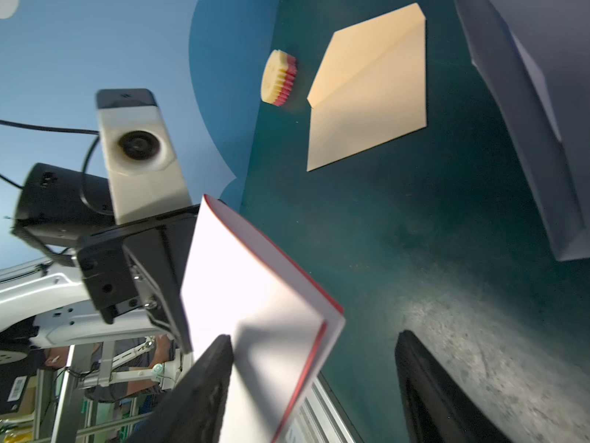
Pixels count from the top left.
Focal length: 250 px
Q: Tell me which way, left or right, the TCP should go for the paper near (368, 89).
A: Right
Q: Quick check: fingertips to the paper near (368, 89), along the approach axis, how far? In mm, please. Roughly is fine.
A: Approximately 287 millimeters
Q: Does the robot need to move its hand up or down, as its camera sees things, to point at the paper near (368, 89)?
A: Up
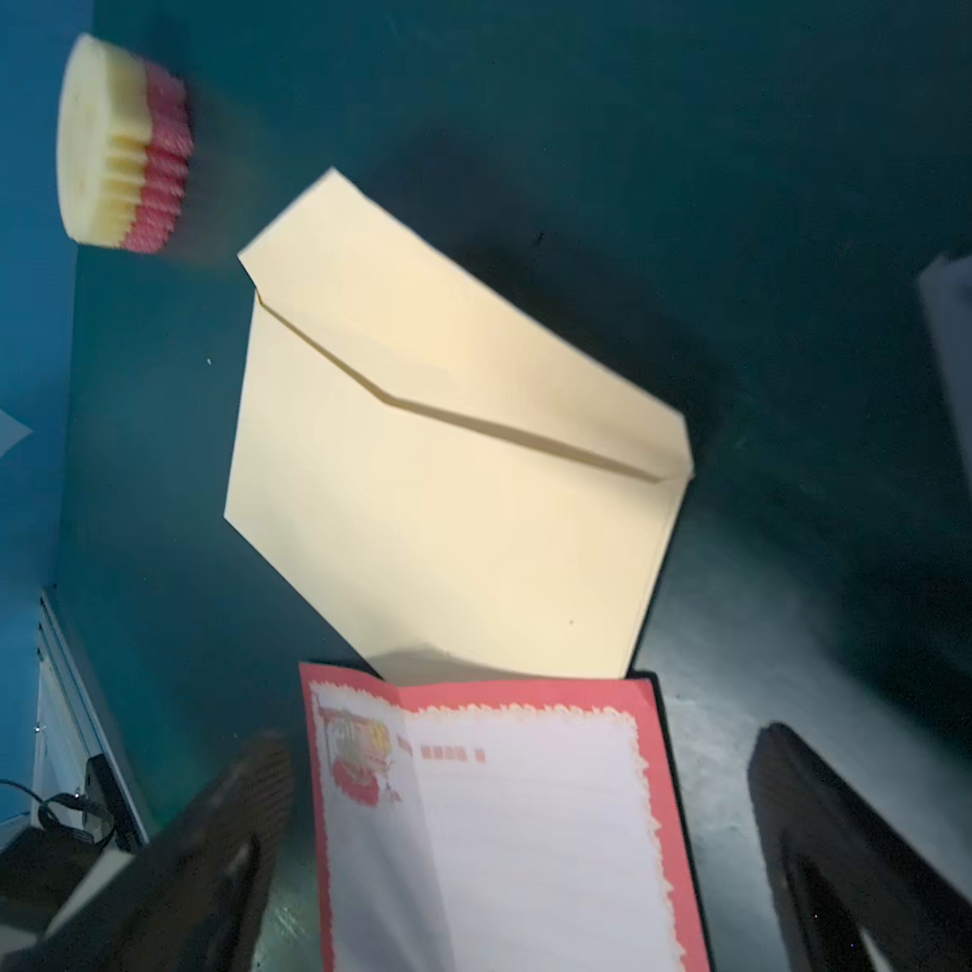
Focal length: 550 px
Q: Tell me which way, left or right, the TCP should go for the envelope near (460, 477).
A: Left
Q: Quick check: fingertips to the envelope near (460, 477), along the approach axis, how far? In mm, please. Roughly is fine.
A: Approximately 91 millimeters
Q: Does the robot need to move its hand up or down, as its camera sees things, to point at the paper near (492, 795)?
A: Down
